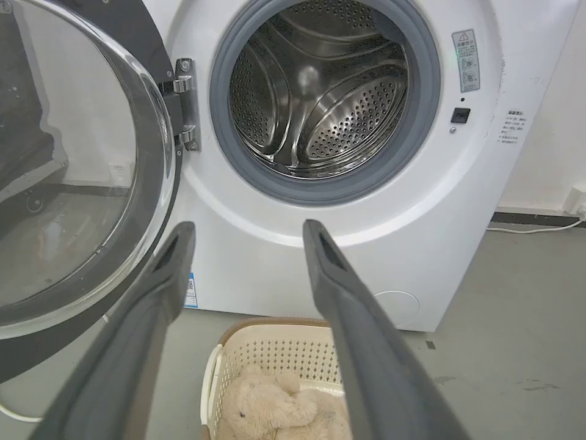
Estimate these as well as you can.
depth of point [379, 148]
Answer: Roughly 510 mm
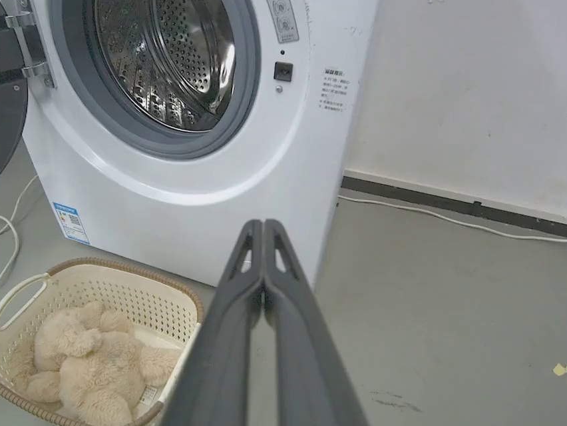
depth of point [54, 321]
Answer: Roughly 484 mm
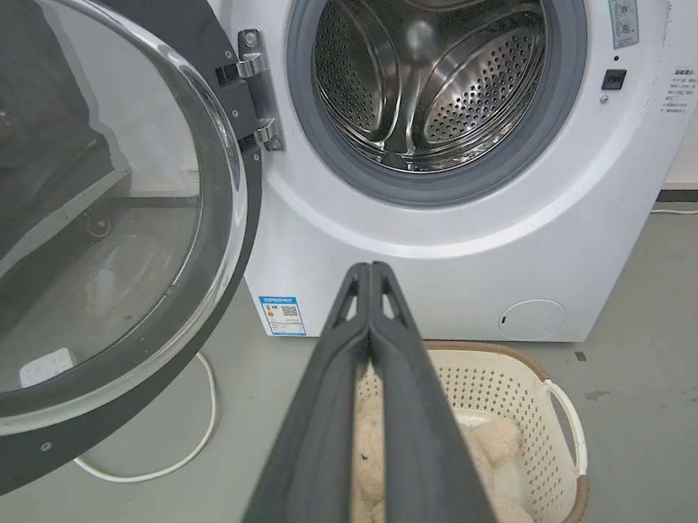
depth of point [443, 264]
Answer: Roughly 537 mm
